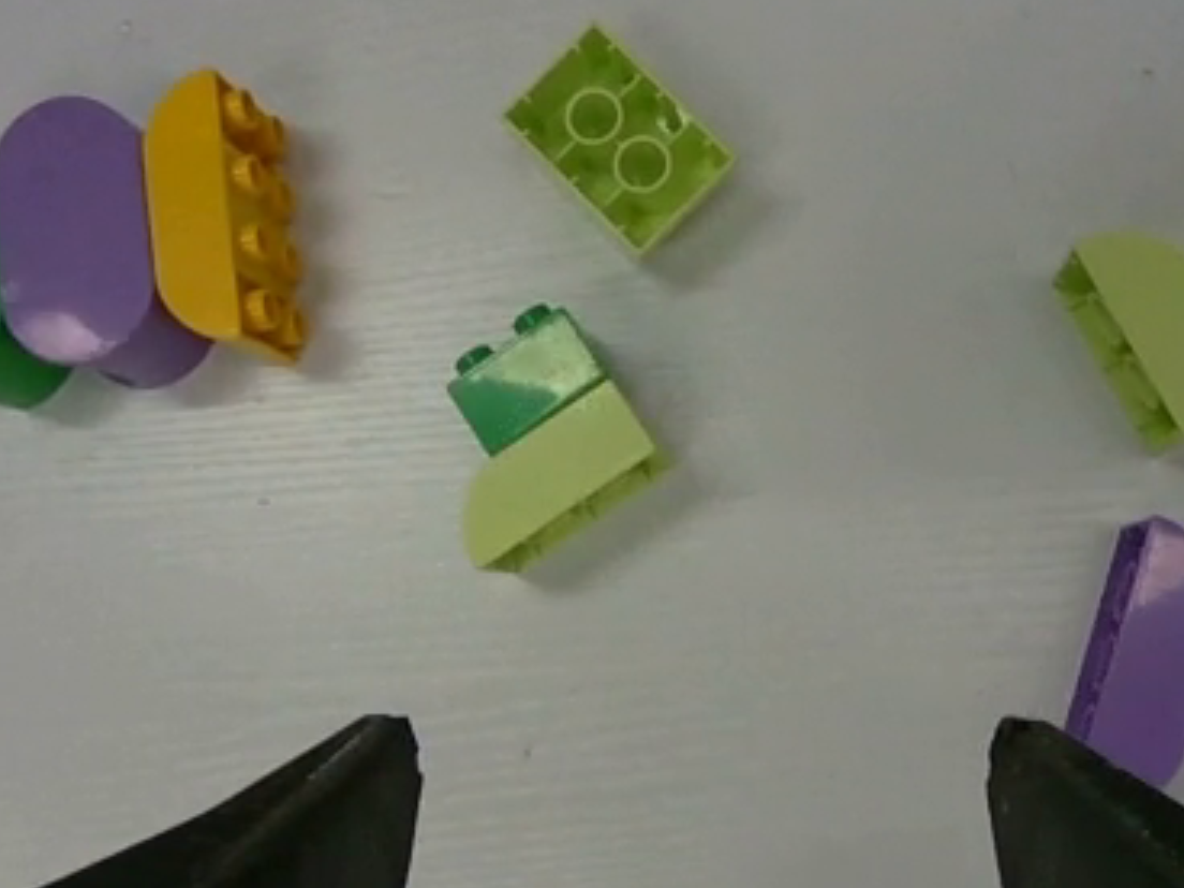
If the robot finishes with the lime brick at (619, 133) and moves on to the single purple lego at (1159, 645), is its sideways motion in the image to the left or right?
Right.

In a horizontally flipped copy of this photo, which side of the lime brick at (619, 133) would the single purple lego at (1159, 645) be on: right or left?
Left.

